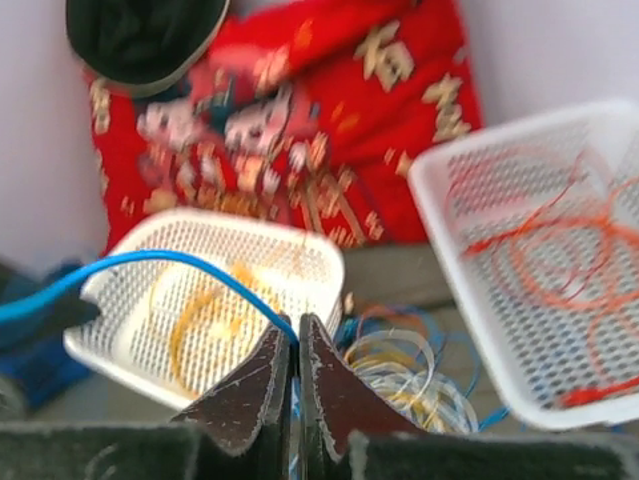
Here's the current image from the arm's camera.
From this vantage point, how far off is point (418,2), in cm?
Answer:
56.5
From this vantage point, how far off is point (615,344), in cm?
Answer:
50.7
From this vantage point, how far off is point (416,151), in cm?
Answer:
61.2
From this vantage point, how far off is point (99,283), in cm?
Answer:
70.8
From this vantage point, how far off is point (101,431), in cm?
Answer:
3.3
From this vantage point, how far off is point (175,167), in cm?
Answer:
75.1
